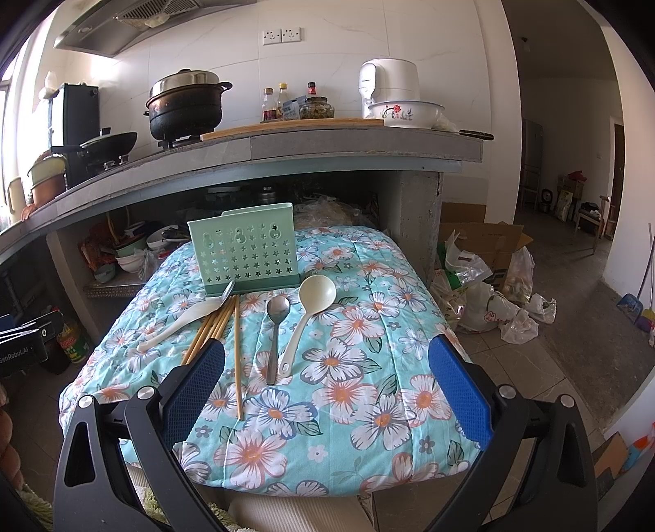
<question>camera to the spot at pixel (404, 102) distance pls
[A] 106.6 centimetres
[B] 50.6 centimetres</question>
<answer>B</answer>
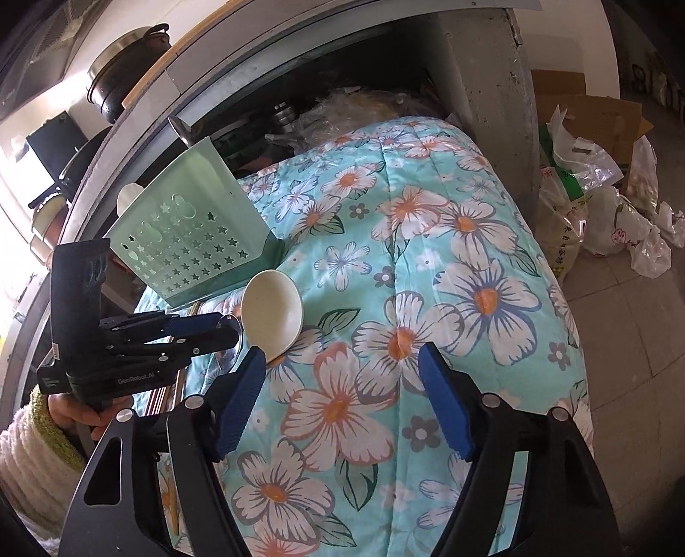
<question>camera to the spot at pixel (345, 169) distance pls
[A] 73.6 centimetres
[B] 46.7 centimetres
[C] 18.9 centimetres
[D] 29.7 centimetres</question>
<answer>D</answer>
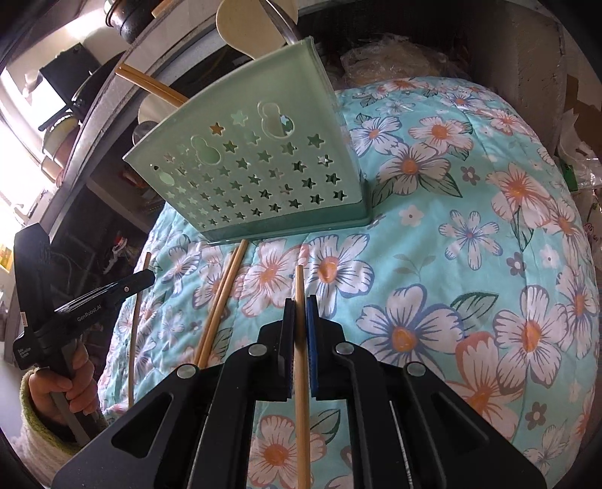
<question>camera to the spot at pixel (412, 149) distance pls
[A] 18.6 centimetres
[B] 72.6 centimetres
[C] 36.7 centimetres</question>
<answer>A</answer>
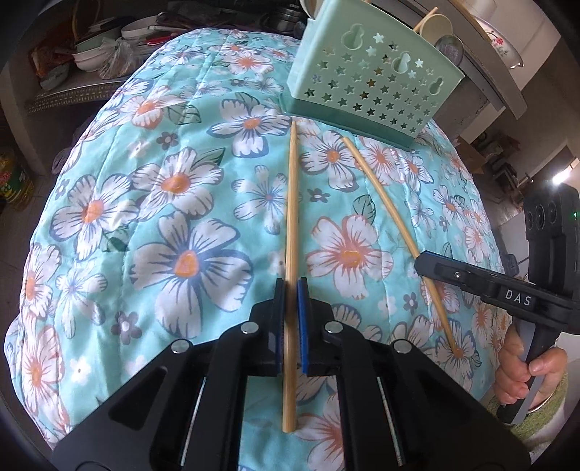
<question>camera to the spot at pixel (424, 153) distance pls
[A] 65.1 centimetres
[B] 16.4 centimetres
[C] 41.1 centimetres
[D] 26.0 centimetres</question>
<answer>D</answer>
